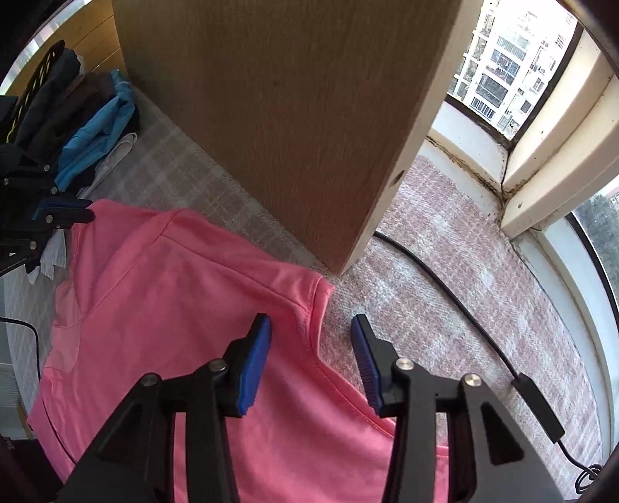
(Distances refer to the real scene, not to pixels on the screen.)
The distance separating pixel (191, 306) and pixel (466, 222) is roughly 20.2cm.
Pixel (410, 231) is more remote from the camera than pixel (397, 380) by 8.2cm.
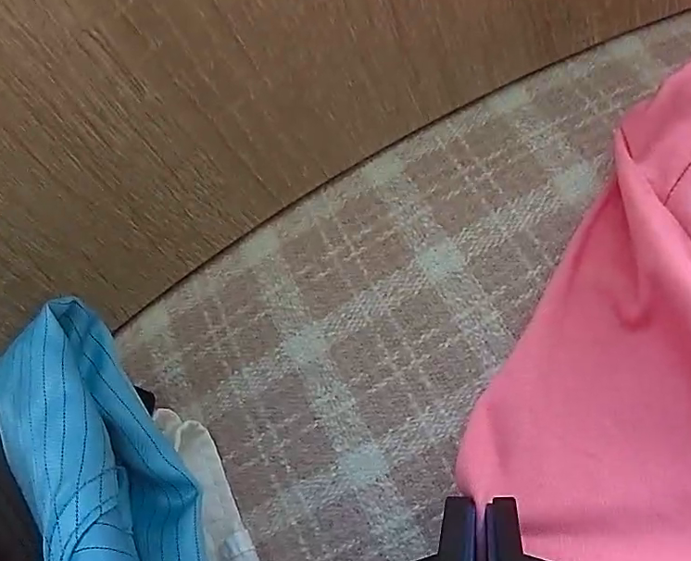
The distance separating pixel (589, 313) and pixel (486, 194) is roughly 5.3cm.
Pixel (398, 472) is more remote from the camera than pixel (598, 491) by 3.0cm.
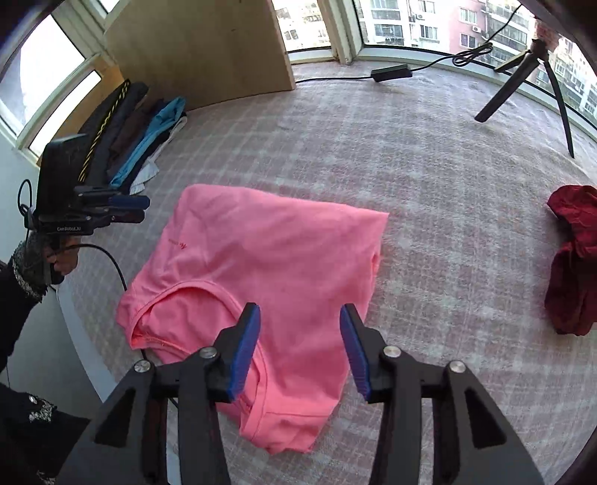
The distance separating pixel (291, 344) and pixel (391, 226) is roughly 13.3cm.
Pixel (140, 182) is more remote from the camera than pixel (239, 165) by 7.5cm.
